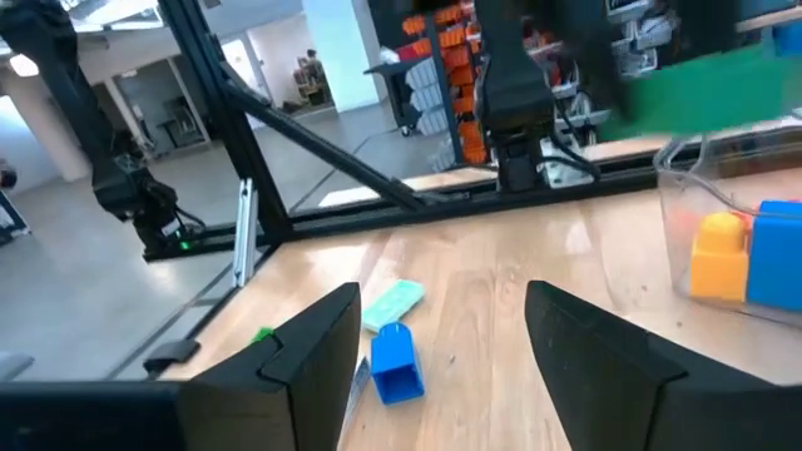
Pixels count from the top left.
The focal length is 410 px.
What is the fingertip distance to the small blue brick seen at (394, 356)?
a) 12.8 inches b) 21.8 inches c) 7.5 inches
c
